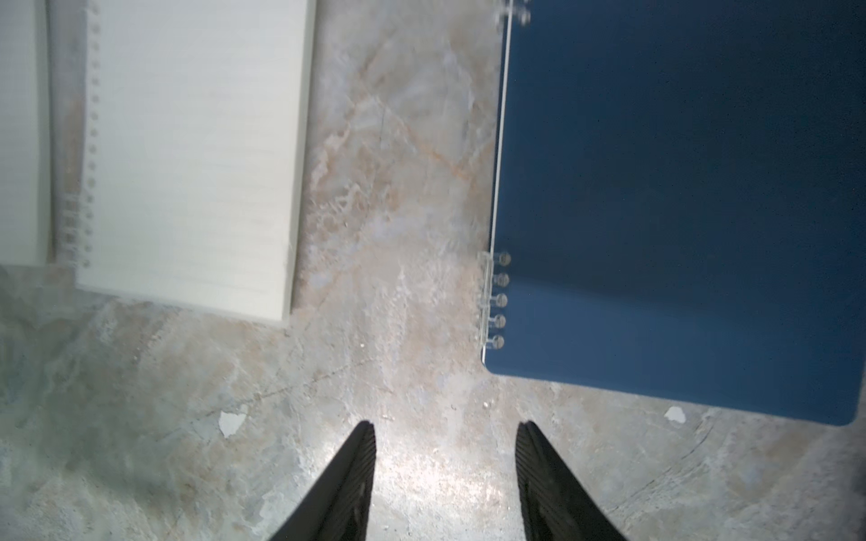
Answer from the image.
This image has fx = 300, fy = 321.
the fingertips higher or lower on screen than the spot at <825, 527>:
higher
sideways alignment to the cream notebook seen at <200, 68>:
6 in to the left
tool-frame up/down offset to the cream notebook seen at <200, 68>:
4 in up
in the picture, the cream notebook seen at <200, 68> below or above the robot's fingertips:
above
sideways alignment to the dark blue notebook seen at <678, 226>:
4 in to the right
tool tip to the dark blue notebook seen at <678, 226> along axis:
3 in
